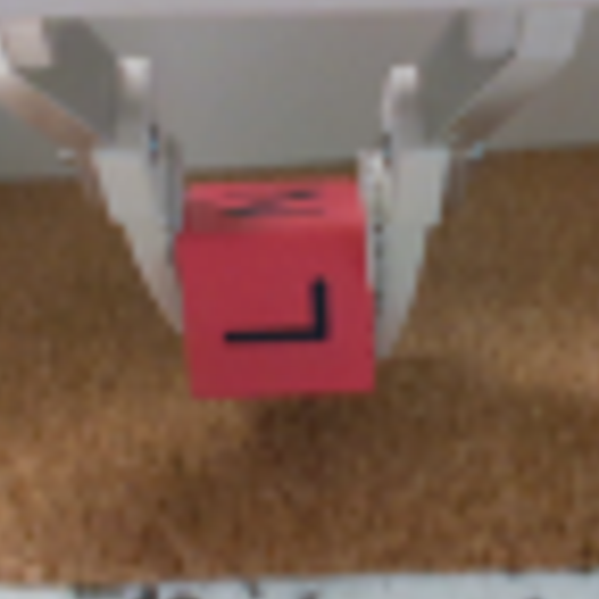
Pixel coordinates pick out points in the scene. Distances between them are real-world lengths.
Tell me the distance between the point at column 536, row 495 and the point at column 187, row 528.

Around 6.2cm

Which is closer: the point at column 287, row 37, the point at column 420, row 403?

The point at column 420, row 403

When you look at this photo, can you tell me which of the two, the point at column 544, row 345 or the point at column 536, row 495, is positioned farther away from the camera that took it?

The point at column 544, row 345

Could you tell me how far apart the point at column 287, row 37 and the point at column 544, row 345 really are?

Around 23.2cm

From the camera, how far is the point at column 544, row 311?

Around 22.6cm

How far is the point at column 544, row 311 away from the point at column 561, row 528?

Around 8.8cm

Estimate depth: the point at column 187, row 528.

Around 15.4cm

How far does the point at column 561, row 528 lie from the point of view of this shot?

Around 14.7cm

